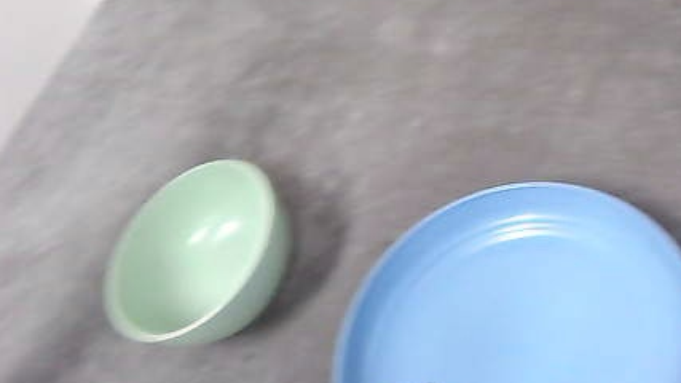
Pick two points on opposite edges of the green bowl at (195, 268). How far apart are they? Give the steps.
Physical span ≈ 13.3 cm
Edges: (125, 335), (272, 188)
Apparent span = √((272 - 125)² + (335 - 188)²) = 208 px
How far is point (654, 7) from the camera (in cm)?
46.0
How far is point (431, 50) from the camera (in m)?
0.54
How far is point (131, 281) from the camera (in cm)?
52.2
